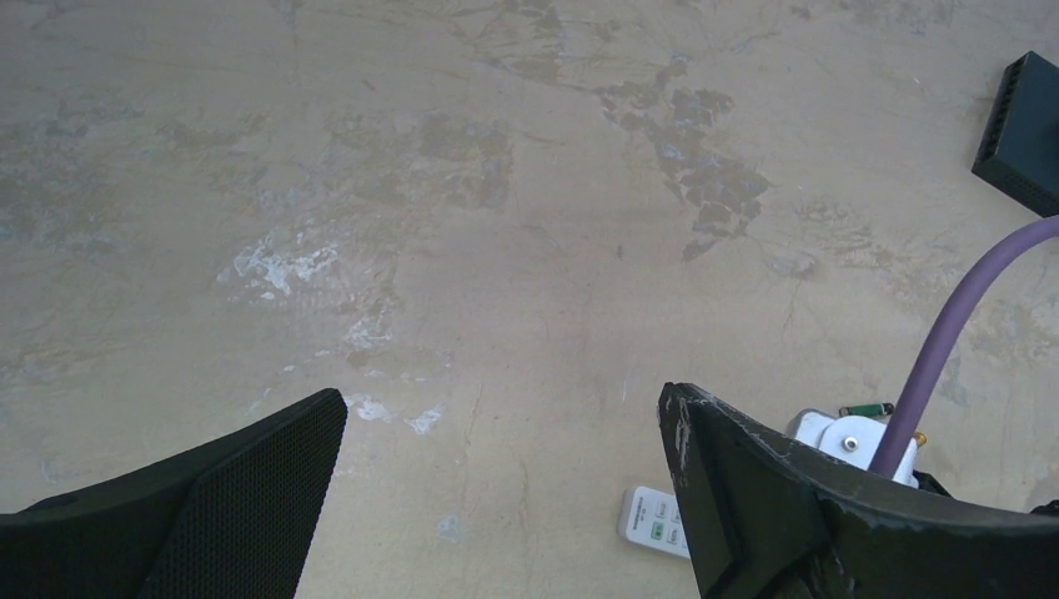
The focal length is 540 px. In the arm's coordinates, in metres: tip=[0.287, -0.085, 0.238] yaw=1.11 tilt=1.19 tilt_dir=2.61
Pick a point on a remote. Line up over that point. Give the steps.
Remote: pixel (648, 523)
Spot straight below the gripper: (466, 451)
Gap right in the picture ≈ 0.118 m
Gap up in the picture ≈ -0.045 m
Picture right, in the arm's axes = (cos(yaw), sin(yaw)) = (cos(1.11), sin(1.11)) = (0.445, 0.896)
Picture up, in the arm's axes = (-sin(yaw), cos(yaw)) = (-0.896, 0.445)
Move = gap right × picture right + gap up × picture up = 0.118 × (0.445, 0.896) + (-0.045) × (-0.896, 0.445) = (0.093, 0.086) m
New position = tip + move = (0.287, -0.085) + (0.093, 0.086) = (0.380, 0.001) m
Distance to move = √(0.093² + 0.086²) = 0.127 m
Lined up before the move (within 0.02 m)? 0.127 ≥ 0.02, so no
